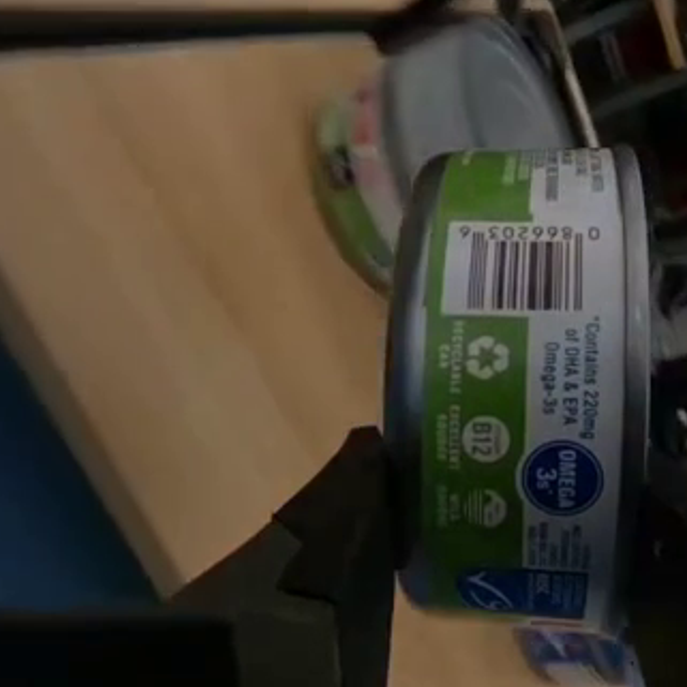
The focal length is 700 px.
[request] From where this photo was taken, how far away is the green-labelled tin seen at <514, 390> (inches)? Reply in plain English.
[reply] The z-distance from the camera to the green-labelled tin seen at <514, 390> is 3.5 in.
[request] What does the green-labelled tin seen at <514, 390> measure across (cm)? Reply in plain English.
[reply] In reality, the green-labelled tin seen at <514, 390> is 3.3 cm wide.
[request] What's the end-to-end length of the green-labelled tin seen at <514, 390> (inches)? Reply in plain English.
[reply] The longest measurement of the green-labelled tin seen at <514, 390> is around 2.6 in.
